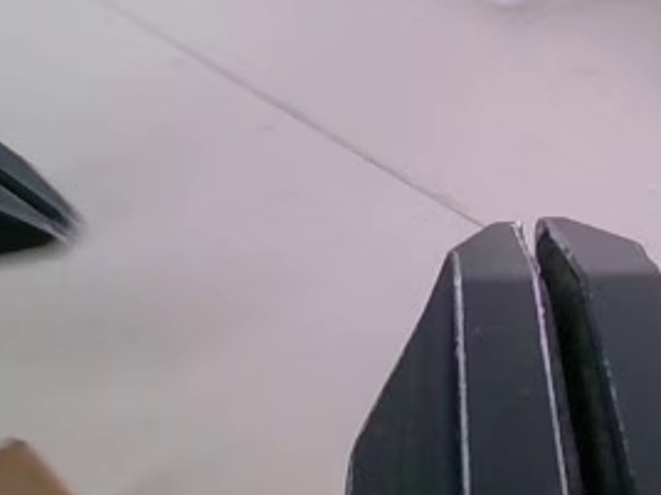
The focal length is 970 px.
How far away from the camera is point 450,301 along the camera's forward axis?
0.076m

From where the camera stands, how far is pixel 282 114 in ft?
1.461

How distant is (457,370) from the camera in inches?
2.68

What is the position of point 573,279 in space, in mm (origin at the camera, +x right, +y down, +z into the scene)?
(19, 3, 75)

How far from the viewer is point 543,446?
0.062 meters

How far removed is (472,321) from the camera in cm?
7.2

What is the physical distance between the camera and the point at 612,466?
6.1cm

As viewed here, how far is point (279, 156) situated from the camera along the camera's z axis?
41.5cm

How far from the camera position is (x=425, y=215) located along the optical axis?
1.205ft

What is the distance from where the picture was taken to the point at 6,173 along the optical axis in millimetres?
228
